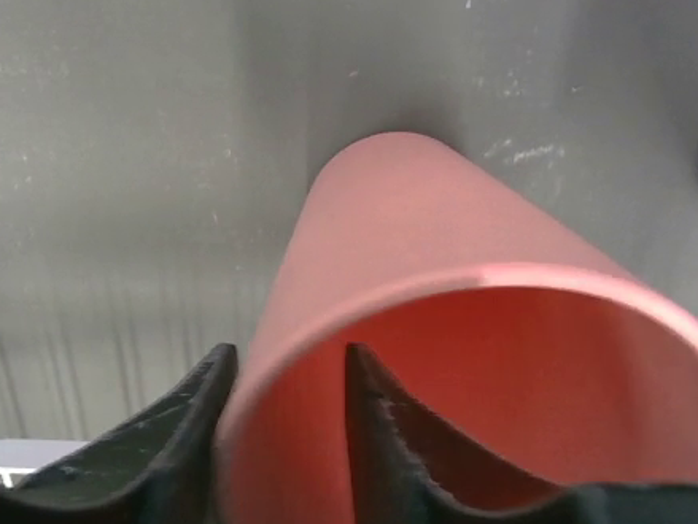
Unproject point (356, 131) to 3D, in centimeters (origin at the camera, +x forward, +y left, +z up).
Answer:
(20.2, -0.2, 4.2)

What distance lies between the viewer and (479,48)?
0.629ft

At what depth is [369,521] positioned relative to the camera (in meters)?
0.094

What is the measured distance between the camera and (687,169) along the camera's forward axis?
0.212 m

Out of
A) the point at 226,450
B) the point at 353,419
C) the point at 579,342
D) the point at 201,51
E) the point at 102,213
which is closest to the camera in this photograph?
the point at 226,450

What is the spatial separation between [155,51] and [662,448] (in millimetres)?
169

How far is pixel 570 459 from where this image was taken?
14.0 cm

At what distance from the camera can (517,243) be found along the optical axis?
3.83 inches

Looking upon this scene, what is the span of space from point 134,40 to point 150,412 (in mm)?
132

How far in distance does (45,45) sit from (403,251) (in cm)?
14.8

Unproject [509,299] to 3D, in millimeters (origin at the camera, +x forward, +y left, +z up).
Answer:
(182, -46, -11)

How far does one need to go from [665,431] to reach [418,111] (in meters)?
0.119

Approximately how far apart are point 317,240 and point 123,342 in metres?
0.136

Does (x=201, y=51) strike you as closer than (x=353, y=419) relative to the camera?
No

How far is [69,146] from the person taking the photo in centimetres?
20.0

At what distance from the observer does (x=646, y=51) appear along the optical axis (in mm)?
194

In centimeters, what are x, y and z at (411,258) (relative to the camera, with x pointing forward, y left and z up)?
(9.6, -0.9, 0.1)

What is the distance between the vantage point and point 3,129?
196 millimetres

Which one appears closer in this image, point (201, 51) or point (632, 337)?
point (632, 337)

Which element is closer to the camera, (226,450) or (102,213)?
(226,450)

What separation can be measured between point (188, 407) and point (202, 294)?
133mm

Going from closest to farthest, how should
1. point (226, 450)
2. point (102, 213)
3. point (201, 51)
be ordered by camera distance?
point (226, 450)
point (201, 51)
point (102, 213)

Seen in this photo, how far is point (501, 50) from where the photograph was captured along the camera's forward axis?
192 mm
